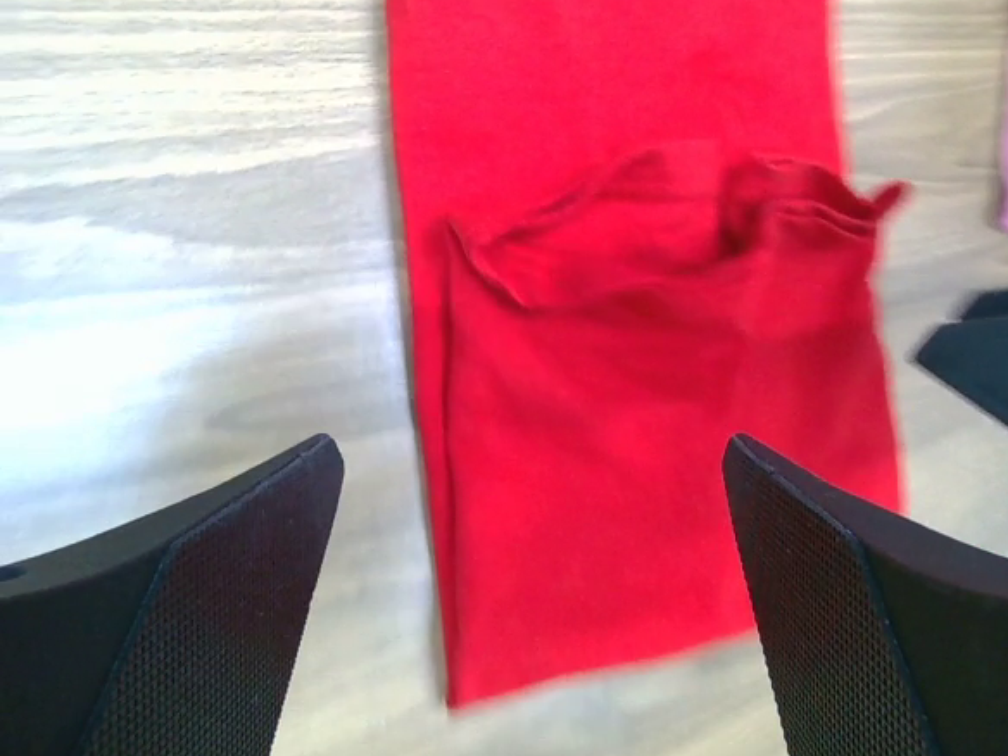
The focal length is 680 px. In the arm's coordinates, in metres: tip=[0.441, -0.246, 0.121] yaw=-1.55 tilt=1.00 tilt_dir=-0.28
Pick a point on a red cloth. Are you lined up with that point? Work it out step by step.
Red cloth: pixel (549, 59)
Going straight down, the gripper lands at: (423, 434)
Error right in the image ≈ 0.047 m
Error up in the image ≈ 0.144 m
Image right, in the arm's axes = (cos(yaw), sin(yaw)) = (cos(-1.55), sin(-1.55)) = (0.021, -1.000)
Image up, in the arm's axes = (-sin(yaw), cos(yaw)) = (1.000, 0.021)
Move = error right × image right + error up × image up = 0.047 × (0.021, -1.000) + 0.144 × (1.000, 0.021) = (0.145, -0.044) m
Target = tip + move = (0.441, -0.246) + (0.145, -0.044) = (0.586, -0.290) m
Length of the move = √(0.145² + (-0.044)²) = 0.152 m
Lined up (within 0.02 m)? 0.152 ≥ 0.02, so no
